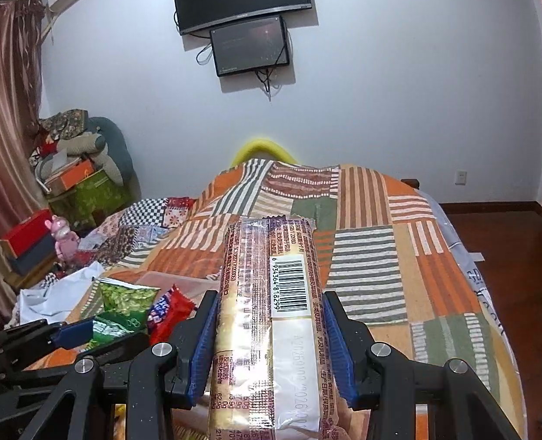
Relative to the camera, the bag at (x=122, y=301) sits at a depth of 16.4 cm.
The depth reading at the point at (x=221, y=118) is 146.3 cm.
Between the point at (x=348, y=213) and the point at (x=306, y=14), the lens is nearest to the point at (x=348, y=213).
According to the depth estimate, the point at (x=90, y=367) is 6.0 cm from the camera.
